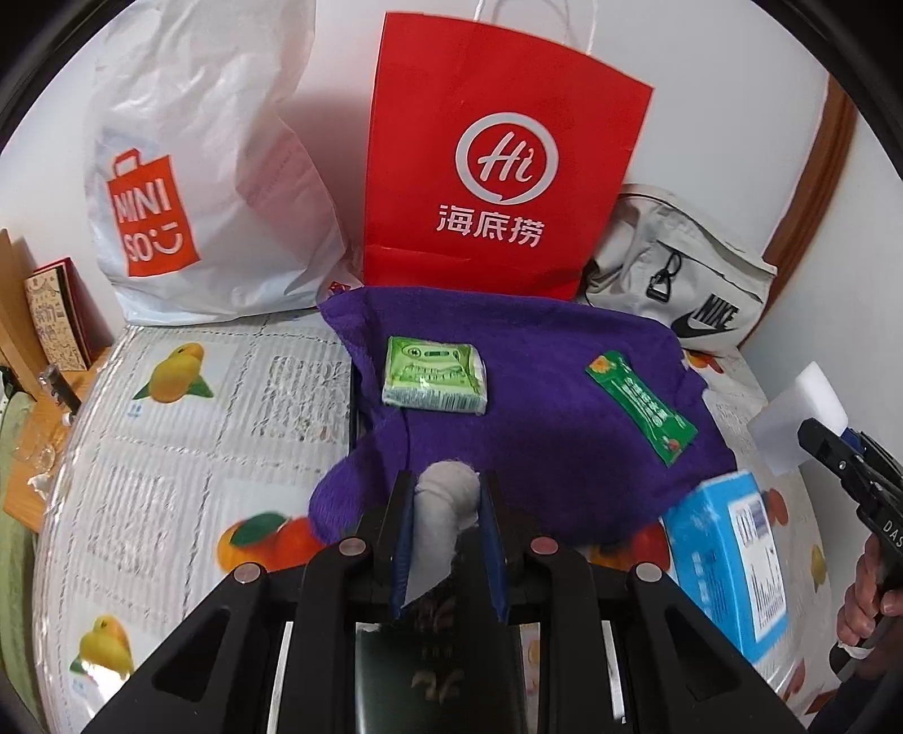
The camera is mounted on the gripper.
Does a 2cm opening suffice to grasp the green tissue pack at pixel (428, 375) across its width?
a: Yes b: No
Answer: b
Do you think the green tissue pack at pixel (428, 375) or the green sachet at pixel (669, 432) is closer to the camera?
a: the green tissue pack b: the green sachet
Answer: a
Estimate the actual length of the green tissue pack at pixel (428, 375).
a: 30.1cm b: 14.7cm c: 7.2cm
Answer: c
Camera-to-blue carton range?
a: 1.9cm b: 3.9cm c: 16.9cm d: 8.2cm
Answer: c
